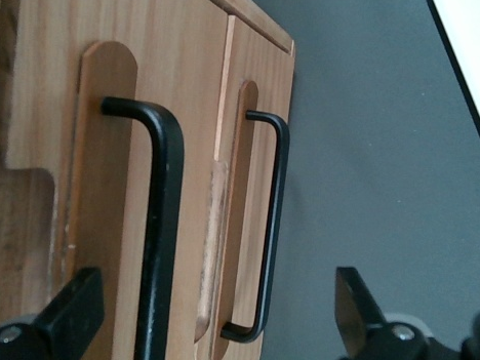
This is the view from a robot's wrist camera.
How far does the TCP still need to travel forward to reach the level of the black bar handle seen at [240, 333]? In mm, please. Counting only the direction the gripper points, the black bar handle seen at [240, 333] is ahead of the jaw tips by 123 mm.
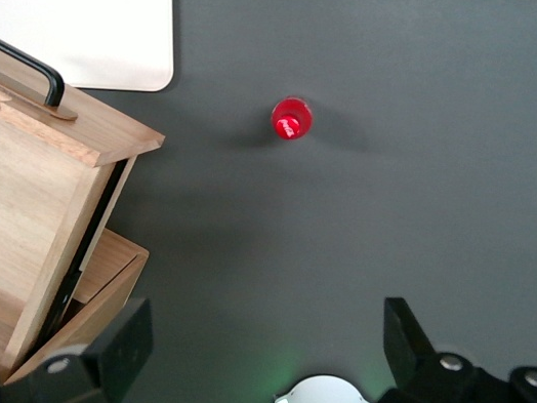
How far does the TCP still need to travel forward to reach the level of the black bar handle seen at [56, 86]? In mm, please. Counting only the direction the gripper points, the black bar handle seen at [56, 86] is ahead of the jaw tips by 221 mm.
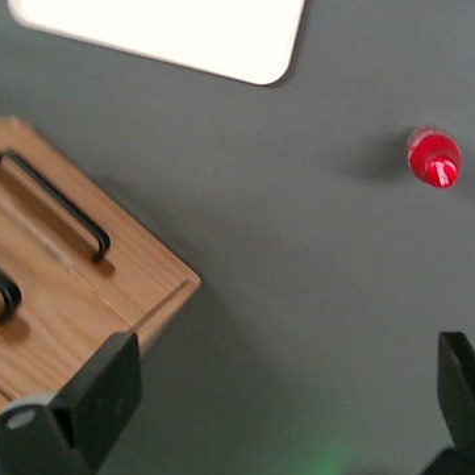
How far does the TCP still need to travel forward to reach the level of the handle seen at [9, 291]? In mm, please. Counting only the direction the gripper points, the handle seen at [9, 291] is ahead of the jaw tips by 251 mm.
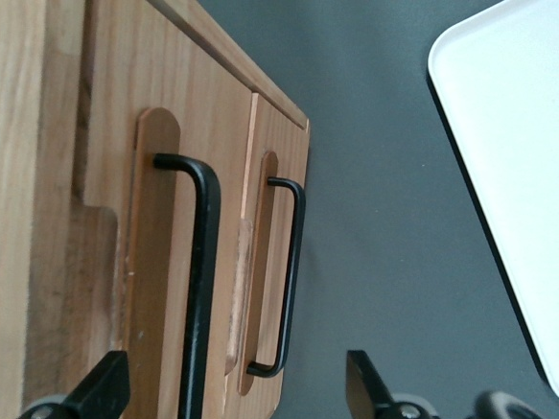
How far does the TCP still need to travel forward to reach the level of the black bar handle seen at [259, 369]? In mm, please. Counting only the direction the gripper points, the black bar handle seen at [259, 369] is ahead of the jaw tips by 151 mm.
